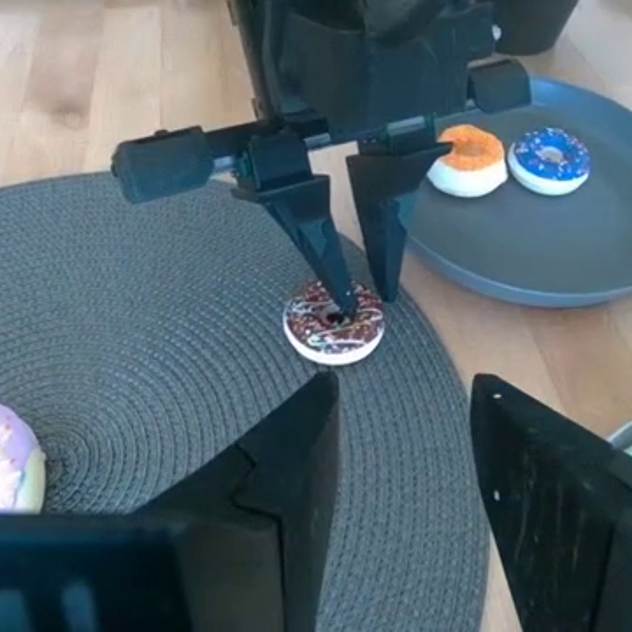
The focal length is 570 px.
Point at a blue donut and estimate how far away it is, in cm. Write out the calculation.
Position in the image: (560, 169)
Edges: (515, 154), (588, 154)
Span in the image = 588 − 515 = 73 px
Physical span ≈ 4.6 cm
Distance from the camera = focal length × physical span ÷ span in the image = 570 × 4.6 ÷ 73 = 35.9 cm
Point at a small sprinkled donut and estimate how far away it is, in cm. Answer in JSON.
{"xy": [467, 174], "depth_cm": 33.0}
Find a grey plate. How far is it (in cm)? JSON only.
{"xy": [541, 251], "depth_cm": 32.1}
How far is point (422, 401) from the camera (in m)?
0.266
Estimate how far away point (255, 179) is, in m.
0.224
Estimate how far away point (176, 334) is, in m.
0.282
